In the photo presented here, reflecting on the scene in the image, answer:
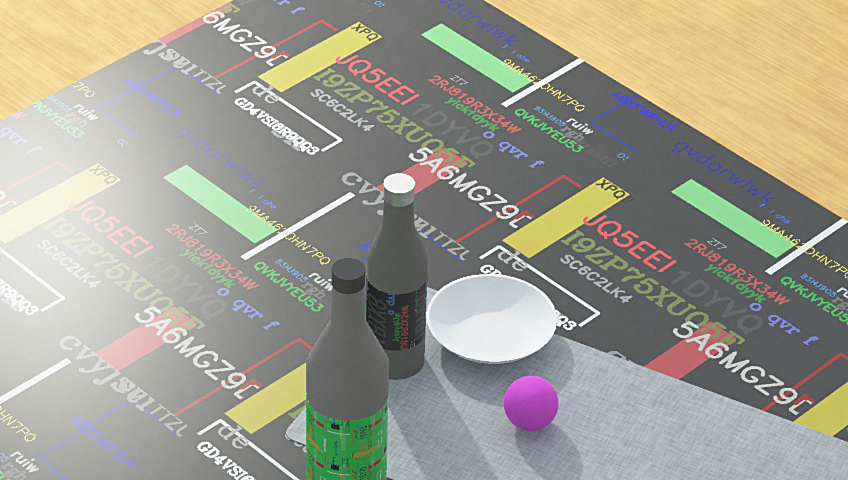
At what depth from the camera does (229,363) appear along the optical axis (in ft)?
9.279

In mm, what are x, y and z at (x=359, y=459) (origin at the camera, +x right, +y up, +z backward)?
(-60, -203, -2589)

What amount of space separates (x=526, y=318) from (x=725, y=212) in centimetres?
29.1

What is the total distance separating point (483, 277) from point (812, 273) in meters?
0.355

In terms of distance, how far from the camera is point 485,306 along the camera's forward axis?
2.893 meters

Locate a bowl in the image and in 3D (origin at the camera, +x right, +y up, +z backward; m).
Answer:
[491, 318], at (0.070, -0.081, -2.882)

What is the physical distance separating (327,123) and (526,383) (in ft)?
1.720

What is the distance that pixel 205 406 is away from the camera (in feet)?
9.120

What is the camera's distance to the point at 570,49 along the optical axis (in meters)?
4.344

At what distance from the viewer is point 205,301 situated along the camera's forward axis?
2899mm

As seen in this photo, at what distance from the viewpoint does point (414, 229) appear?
2.720 metres

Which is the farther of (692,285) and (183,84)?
(183,84)

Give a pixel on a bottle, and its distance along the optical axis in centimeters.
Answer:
(347,388), 252.9 centimeters

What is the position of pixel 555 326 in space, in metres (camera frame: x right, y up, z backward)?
(0.134, -0.088, -2.840)

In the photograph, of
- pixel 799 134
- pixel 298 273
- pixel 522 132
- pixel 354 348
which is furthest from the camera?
pixel 799 134

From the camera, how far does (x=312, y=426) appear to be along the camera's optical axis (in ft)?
8.470

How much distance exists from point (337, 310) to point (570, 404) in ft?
1.251

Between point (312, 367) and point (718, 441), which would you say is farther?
point (718, 441)

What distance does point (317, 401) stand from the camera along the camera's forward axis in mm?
2553
